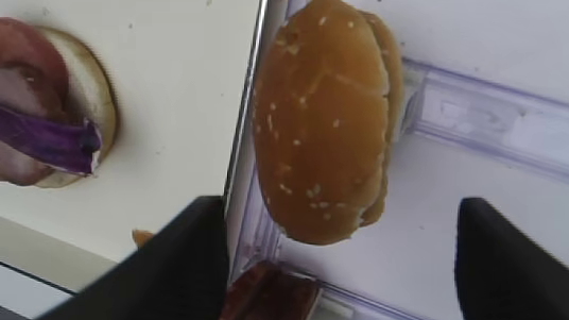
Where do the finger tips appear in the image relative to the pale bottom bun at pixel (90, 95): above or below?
The finger tips appear below the pale bottom bun at pixel (90, 95) in the image.

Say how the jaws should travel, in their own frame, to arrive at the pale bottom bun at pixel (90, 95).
Go 5.1 inches left, 1.0 inches down and 6.0 inches forward.

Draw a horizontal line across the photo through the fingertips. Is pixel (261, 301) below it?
Yep.

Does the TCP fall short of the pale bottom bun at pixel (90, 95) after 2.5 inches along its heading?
Yep.

